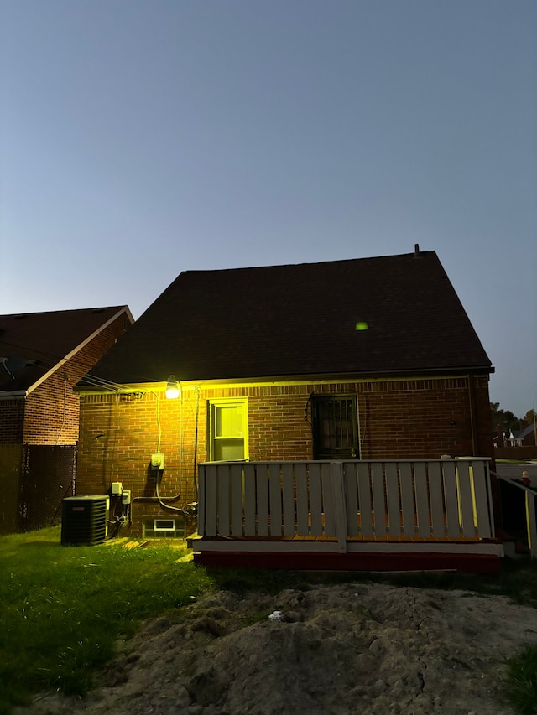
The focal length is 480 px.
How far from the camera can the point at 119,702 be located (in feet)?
11.6

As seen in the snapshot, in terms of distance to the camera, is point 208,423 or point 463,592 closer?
point 463,592

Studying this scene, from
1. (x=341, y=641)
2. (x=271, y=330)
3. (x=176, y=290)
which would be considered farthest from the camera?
(x=176, y=290)

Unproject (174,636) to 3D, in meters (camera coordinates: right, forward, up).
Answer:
(-0.88, 4.47, -2.60)

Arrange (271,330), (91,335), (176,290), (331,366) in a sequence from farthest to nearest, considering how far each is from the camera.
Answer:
(91,335) → (176,290) → (271,330) → (331,366)

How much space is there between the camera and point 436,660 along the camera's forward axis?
12.7ft

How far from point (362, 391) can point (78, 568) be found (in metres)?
5.61

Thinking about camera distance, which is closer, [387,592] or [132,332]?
[387,592]

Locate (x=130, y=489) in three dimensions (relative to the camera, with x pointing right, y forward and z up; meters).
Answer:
(-2.79, 9.73, -2.67)

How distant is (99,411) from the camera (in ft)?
33.1

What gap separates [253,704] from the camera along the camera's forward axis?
3396 millimetres

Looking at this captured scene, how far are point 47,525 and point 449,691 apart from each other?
1133cm

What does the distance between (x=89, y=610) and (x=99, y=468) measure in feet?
16.4

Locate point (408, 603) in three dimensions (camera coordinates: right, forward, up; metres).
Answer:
(1.49, 5.12, -2.62)

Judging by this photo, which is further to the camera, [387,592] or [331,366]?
[331,366]

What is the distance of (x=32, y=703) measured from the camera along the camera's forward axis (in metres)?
3.61

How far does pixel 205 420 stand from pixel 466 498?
5107mm

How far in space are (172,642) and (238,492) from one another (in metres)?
2.64

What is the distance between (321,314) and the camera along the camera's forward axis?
37.0 ft

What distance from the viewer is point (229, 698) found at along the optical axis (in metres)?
3.49

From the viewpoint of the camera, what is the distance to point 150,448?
975cm

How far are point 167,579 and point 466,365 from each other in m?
6.13

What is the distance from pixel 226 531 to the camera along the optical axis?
22.5 feet
